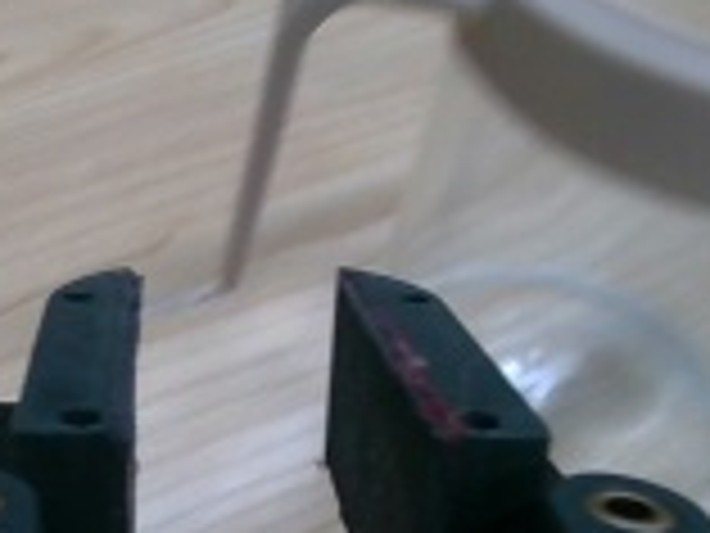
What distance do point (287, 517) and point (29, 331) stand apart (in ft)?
0.22

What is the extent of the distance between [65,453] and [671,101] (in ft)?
0.30

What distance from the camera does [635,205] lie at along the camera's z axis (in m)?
0.14

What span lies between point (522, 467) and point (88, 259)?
0.513ft

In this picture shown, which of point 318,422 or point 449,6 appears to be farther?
point 318,422

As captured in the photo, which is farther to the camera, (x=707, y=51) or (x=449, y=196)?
(x=449, y=196)

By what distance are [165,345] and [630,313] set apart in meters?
0.09

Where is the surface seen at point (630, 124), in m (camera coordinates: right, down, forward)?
(0.033, -0.018, 0.133)

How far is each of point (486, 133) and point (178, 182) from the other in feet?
0.37

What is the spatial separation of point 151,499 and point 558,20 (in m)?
0.10

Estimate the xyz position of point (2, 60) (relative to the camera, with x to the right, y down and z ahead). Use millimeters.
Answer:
(-102, -60, 273)

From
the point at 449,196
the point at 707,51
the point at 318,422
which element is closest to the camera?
the point at 707,51

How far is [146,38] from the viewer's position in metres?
0.30

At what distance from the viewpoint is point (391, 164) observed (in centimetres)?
26.9

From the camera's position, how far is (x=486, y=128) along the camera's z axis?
0.15 metres

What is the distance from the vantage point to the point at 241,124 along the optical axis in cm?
27.0

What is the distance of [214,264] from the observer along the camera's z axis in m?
0.23

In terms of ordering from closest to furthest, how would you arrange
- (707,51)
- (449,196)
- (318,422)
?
1. (707,51)
2. (449,196)
3. (318,422)

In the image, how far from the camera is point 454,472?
0.08 metres

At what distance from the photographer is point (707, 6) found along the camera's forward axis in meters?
0.18

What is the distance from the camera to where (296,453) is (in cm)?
18.9

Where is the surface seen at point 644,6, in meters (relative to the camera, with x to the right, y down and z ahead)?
(0.044, -0.041, 0.171)
